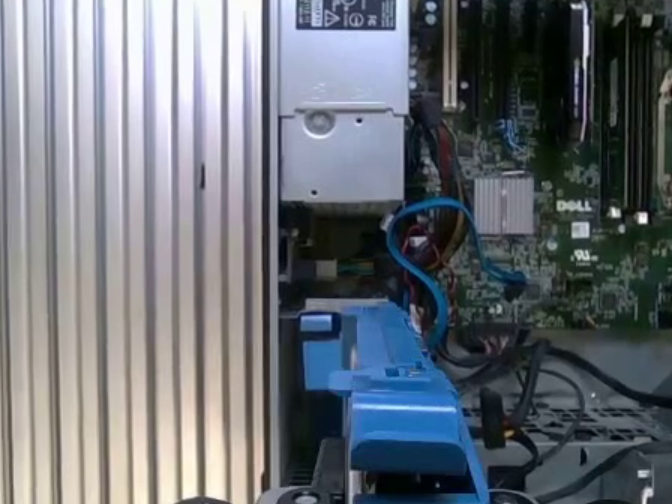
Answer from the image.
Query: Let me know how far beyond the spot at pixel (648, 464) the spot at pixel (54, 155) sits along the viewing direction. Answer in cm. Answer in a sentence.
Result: How much farther the spot at pixel (54, 155) is than the spot at pixel (648, 464) from the camera: 15.9cm.
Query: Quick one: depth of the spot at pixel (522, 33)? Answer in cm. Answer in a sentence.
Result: The estimated depth of the spot at pixel (522, 33) from the camera is 44.6cm.
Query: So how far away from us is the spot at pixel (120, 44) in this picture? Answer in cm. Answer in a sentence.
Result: The distance from the camera to the spot at pixel (120, 44) is 46.9cm.
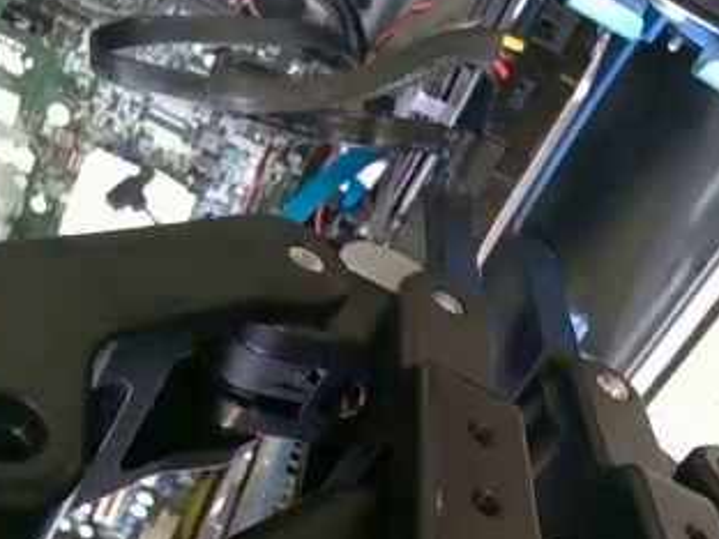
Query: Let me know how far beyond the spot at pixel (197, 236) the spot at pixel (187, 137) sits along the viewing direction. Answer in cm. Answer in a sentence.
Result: How much farther the spot at pixel (187, 137) is than the spot at pixel (197, 236) from the camera: 25.7cm.
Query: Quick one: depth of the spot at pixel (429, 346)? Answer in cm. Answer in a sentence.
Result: The estimated depth of the spot at pixel (429, 346) from the camera is 10.9cm.
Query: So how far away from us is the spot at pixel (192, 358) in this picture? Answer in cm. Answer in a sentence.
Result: The distance from the camera to the spot at pixel (192, 358) is 10.6cm.
